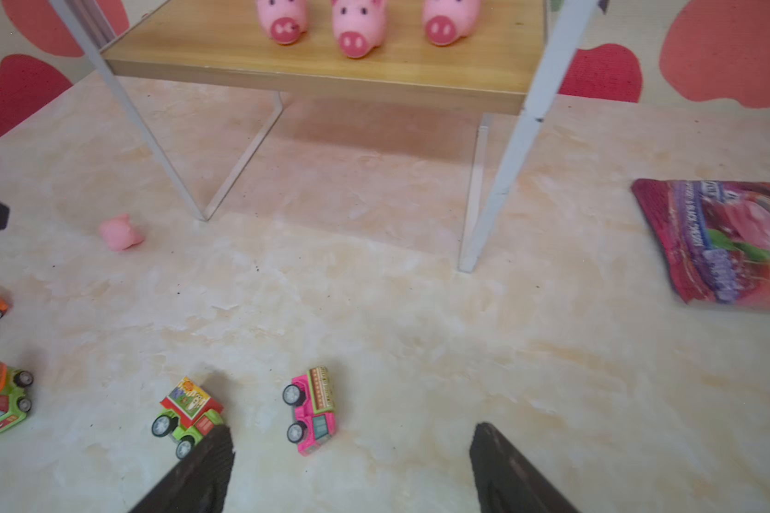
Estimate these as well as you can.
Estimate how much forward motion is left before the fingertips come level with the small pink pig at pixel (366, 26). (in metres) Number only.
0.142
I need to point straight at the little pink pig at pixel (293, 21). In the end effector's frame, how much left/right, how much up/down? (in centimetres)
left: 3.3, then up: 12.5
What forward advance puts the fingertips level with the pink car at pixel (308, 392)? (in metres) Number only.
0.095
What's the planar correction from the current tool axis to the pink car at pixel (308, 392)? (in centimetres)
left: 2.8, then down: 8.7
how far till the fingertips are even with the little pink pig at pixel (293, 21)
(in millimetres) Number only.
169
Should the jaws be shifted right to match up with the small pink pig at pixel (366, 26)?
Yes.
